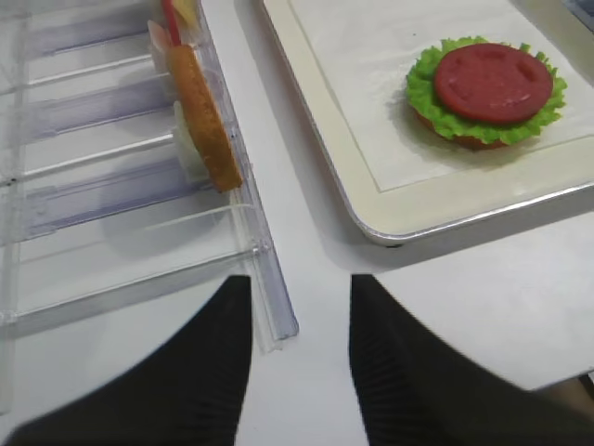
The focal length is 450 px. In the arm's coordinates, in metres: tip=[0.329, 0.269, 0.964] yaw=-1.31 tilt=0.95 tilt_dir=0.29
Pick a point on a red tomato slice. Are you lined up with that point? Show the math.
Red tomato slice: at (489, 83)
Spot straight below the gripper: (310, 408)
Gap right in the image ≈ 0.142 m
Gap up in the image ≈ 0.220 m
Image right, in the arm's axes = (cos(yaw), sin(yaw)) = (cos(-1.31), sin(-1.31)) = (0.258, -0.966)
Image up, in the arm's axes = (-sin(yaw), cos(yaw)) = (0.966, 0.258)
Move = gap right · image right + gap up · image up = 0.142 · (0.258, -0.966) + 0.220 · (0.966, 0.258) = (0.249, -0.080) m
New position = tip + move = (0.329, 0.269) + (0.249, -0.080) = (0.578, 0.189) m
Length of the move = √(0.249² + (-0.080)²) = 0.262 m
Lined up (within 0.02 m)? 0.262 ≥ 0.02, so no
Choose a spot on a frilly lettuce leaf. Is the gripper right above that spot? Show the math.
Frilly lettuce leaf: at (448, 124)
Spot straight below the gripper: (310, 408)
Gap right in the image ≈ 0.108 m
Gap up in the image ≈ 0.187 m
Image right, in the arm's axes = (cos(yaw), sin(yaw)) = (cos(-1.31), sin(-1.31)) = (0.258, -0.966)
Image up, in the arm's axes = (-sin(yaw), cos(yaw)) = (0.966, 0.258)
Move = gap right · image right + gap up · image up = 0.108 · (0.258, -0.966) + 0.187 · (0.966, 0.258) = (0.209, -0.056) m
New position = tip + move = (0.329, 0.269) + (0.209, -0.056) = (0.538, 0.213) m
Length of the move = √(0.209² + (-0.056)²) = 0.216 m
Lined up (within 0.02 m)? 0.216 ≥ 0.02, so no
